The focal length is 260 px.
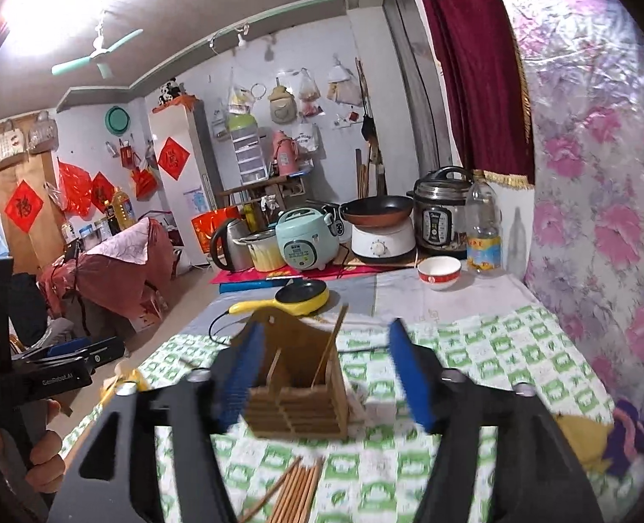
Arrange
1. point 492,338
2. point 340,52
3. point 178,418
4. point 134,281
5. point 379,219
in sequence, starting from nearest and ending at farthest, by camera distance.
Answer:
point 178,418 → point 492,338 → point 379,219 → point 134,281 → point 340,52

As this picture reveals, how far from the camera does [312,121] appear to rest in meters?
2.133

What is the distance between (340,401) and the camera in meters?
0.288

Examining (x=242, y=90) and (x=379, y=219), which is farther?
(x=242, y=90)

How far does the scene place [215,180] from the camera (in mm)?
2396

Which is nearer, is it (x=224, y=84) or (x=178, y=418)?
(x=178, y=418)

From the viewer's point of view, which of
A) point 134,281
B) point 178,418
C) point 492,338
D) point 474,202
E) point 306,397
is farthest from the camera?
point 134,281

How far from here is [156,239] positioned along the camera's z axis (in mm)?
1716

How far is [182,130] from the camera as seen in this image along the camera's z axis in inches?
77.41

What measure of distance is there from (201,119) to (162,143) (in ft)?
1.510

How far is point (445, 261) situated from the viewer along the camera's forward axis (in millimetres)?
665

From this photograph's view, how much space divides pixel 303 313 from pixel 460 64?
1016 millimetres

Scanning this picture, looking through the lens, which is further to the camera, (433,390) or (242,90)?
(242,90)

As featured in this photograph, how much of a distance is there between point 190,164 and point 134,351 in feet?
5.607

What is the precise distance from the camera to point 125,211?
1.473 m

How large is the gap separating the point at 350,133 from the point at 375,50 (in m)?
0.834

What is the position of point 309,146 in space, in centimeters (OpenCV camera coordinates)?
(-11.7, -101.6, 214.9)

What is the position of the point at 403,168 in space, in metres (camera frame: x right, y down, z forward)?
(0.693, -0.792, 2.049)

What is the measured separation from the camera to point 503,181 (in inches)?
25.01

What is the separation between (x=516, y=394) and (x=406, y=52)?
2481 millimetres

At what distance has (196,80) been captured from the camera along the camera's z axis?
2030 mm

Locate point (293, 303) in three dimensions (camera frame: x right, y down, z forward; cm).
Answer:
(-7.6, 10.9, 67.4)

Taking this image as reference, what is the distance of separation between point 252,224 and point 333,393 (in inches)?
82.56
